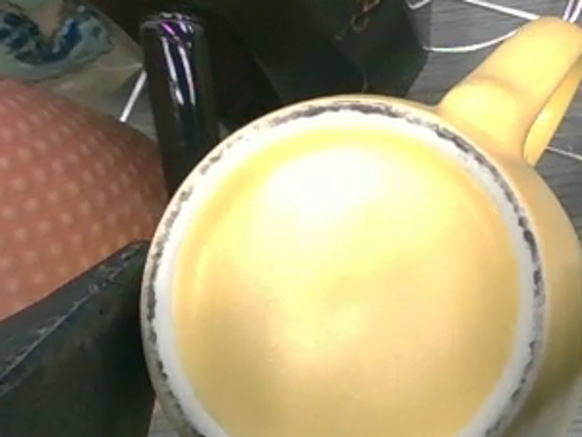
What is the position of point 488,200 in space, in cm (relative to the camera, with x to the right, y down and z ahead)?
(2.7, -0.3, 11.3)

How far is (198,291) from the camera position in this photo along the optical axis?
120mm

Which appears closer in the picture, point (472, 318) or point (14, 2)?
point (472, 318)

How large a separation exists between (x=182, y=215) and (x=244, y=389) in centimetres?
2.6

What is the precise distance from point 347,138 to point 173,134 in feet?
0.244

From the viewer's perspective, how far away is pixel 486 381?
109 mm

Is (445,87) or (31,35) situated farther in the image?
(445,87)

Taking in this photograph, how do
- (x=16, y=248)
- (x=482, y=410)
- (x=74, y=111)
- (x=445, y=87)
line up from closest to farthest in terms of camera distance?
(x=482, y=410)
(x=16, y=248)
(x=74, y=111)
(x=445, y=87)

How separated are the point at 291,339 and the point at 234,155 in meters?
0.028

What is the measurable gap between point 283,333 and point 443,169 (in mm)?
32

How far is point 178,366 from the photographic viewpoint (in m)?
0.119

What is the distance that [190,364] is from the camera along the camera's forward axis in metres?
0.118

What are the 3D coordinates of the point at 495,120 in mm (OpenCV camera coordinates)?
(36, -17, 141)

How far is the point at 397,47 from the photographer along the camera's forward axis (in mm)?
229

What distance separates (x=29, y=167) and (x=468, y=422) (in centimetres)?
10.5

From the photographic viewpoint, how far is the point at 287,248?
0.387 ft

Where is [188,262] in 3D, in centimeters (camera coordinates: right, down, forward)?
(-1.4, 0.6, 12.1)

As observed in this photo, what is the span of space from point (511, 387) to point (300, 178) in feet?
0.133

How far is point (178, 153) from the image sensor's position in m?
0.186

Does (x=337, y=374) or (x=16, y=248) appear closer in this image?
(x=337, y=374)

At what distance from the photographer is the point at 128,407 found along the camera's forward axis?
13.0 cm

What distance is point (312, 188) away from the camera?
4.68 inches

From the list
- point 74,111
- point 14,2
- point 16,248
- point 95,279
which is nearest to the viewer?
point 95,279
